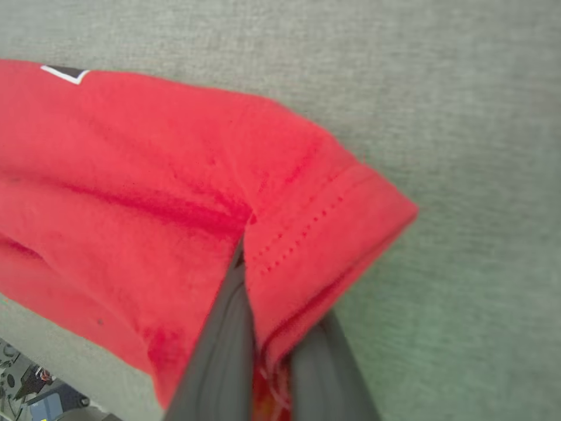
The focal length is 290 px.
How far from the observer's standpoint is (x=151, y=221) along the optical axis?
0.419 feet

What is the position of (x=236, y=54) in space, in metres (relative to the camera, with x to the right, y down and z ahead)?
(-0.018, -0.063, 0.114)

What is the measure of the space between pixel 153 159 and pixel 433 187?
4.52 inches

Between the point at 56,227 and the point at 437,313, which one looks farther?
the point at 56,227

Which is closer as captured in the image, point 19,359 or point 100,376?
point 100,376

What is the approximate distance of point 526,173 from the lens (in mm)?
90

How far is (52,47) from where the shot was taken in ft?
0.476

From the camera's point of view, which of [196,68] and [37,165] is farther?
[37,165]

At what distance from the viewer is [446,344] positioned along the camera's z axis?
9.9cm

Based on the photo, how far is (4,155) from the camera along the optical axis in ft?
0.557

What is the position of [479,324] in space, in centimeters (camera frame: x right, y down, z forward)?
(6.6, 3.8, 9.6)

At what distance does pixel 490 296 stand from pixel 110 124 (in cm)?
17.1

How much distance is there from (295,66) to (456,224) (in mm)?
79

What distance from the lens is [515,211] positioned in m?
0.091

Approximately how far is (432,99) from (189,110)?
0.299ft

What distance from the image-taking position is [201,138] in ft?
0.387

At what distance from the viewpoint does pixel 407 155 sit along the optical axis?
9.9cm

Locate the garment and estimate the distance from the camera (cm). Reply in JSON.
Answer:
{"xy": [101, 175], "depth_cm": 14.2}
